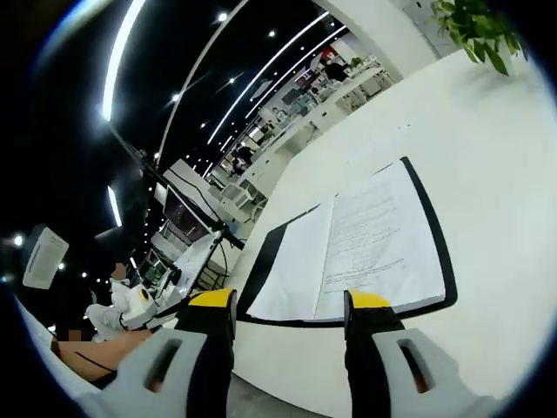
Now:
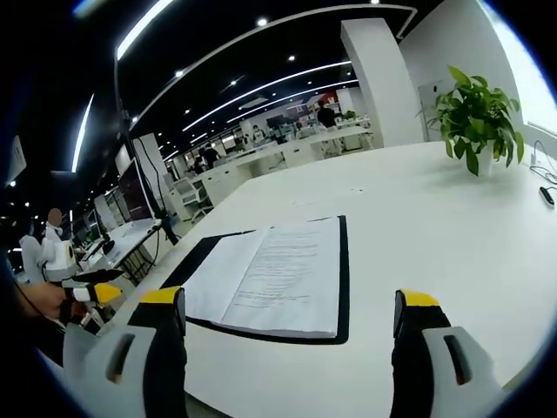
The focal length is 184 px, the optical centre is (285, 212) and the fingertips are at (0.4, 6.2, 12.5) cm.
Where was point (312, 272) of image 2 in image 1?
[399, 229]
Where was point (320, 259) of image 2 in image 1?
[401, 211]
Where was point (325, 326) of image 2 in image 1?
[434, 289]
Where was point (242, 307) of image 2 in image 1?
[335, 294]
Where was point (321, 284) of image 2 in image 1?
[412, 240]
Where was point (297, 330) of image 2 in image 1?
[404, 303]
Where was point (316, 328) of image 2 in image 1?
[424, 295]
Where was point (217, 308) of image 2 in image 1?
[306, 303]
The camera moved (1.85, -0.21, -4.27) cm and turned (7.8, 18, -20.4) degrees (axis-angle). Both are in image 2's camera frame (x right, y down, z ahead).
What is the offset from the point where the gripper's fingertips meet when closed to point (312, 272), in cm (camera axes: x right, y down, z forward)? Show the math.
Same point in image 1: (399, 229)
Lens distortion: too large to triangulate
Depth ≈ 30.3 cm
Right of the camera ≈ 4.7 cm
Down from the camera ≈ 10.2 cm
Offset = (right, down, depth) - fingertips = (4.7, 10.2, 30.3) - (0.4, 6.2, 12.5) = (4.3, 4.0, 17.8) cm
Between the fingers? no
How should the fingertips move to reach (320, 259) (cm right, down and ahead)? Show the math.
Same point in image 1: (401, 211)
Lens distortion: too large to triangulate
Depth ≈ 33.0 cm
Right of the camera ≈ 6.5 cm
Down from the camera ≈ 8.6 cm
Offset = (right, down, depth) - fingertips = (6.5, 8.6, 33.0) - (0.4, 6.2, 12.5) = (6.1, 2.4, 20.5) cm
Between the fingers? no
